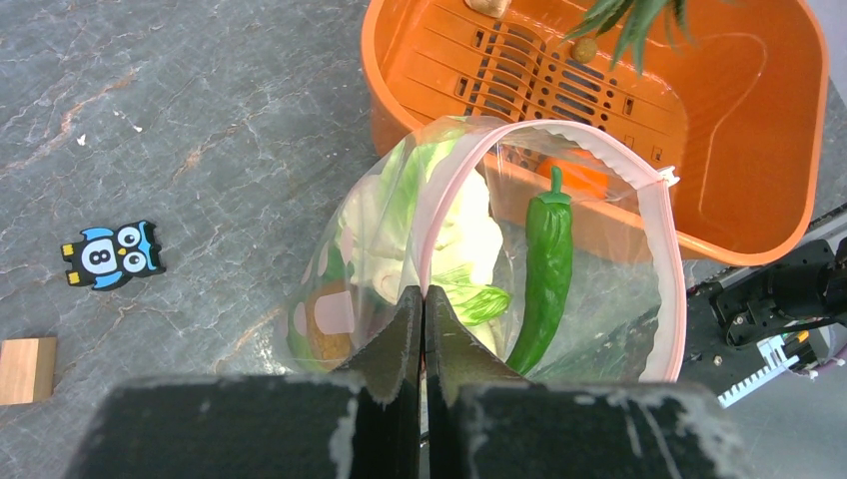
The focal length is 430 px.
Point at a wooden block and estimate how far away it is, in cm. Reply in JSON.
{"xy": [27, 354], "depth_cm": 33.8}
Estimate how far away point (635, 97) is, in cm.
51.1
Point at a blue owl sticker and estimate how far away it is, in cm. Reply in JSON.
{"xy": [113, 256], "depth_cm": 36.7}
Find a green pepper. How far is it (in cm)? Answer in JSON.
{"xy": [548, 210], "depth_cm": 23.4}
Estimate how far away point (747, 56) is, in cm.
43.2
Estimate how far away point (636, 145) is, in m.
0.499
